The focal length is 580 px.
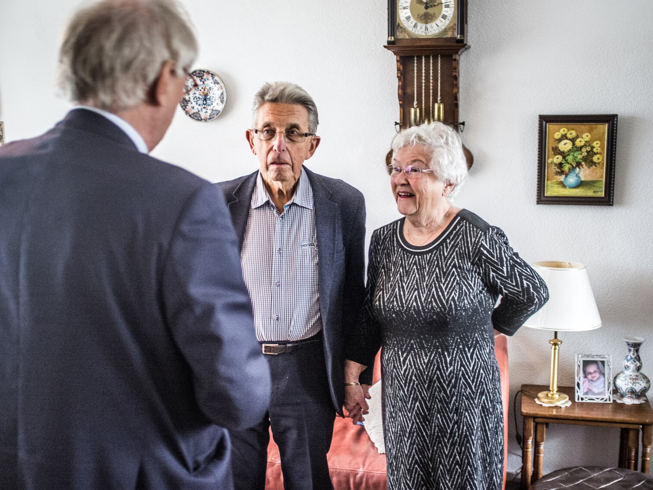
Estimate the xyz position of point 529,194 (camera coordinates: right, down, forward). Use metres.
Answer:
(0.91, -0.23, 2.63)

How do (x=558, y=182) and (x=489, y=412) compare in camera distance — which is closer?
(x=489, y=412)

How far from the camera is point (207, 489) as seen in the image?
37.1 inches

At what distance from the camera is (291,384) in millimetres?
1634

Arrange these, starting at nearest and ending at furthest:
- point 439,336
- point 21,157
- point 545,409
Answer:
point 21,157
point 439,336
point 545,409

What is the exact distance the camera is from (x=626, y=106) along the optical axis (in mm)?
2484

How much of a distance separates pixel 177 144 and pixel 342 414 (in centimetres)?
174

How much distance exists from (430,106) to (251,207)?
1.20 meters

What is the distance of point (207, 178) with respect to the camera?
9.45 ft

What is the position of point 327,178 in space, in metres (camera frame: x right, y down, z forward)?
(0.00, -0.21, 1.83)

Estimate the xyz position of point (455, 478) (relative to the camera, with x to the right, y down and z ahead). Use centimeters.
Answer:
(36, 66, 165)

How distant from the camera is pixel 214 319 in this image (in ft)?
2.75

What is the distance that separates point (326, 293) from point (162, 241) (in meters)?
0.90

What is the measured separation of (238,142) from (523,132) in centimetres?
133

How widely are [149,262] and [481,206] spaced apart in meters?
2.12

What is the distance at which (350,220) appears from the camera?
177 centimetres

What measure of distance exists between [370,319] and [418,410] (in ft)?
1.00

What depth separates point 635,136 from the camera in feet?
8.19

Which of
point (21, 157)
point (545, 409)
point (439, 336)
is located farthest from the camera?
point (545, 409)

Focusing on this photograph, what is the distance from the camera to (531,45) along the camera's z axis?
253 cm

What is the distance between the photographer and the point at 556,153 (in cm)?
256

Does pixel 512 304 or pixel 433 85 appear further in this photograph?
pixel 433 85

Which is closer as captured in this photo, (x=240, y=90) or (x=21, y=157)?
(x=21, y=157)
